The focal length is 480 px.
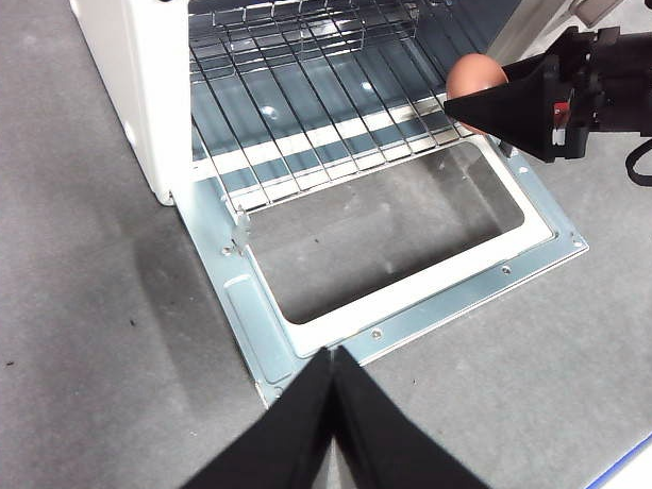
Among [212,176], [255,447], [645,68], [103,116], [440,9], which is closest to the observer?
[255,447]

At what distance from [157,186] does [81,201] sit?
0.075 metres

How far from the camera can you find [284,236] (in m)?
0.388

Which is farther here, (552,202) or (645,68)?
(552,202)

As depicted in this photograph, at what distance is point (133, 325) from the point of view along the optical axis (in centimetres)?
33.2

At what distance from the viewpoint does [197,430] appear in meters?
0.314

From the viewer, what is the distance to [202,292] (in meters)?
0.353

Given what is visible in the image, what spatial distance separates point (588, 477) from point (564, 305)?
137 millimetres

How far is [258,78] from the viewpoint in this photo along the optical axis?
423mm

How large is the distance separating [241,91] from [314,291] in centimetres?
18.2

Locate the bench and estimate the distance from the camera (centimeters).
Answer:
[82,327], 32.3 centimeters

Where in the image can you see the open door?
(411, 296)

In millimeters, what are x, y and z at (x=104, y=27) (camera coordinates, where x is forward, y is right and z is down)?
(268, -121, -120)

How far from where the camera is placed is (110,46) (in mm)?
278

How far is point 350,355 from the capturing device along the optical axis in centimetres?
11.3

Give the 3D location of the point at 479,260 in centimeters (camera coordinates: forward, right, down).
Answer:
(36.8, 11.7, 1.3)

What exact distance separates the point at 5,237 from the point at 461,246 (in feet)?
1.145

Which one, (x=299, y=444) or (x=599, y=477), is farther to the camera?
(x=599, y=477)

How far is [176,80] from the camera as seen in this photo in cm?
24.1
